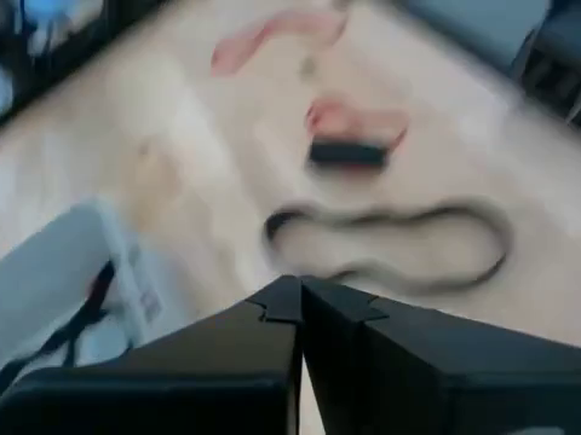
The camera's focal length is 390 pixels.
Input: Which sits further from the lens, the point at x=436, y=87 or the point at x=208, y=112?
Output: The point at x=208, y=112.
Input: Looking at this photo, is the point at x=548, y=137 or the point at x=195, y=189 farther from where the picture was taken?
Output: The point at x=195, y=189.
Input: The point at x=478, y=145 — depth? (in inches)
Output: About 10.3 inches.
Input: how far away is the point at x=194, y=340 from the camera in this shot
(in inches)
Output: About 2.1 inches.
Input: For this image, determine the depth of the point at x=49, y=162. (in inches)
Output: About 16.6 inches.
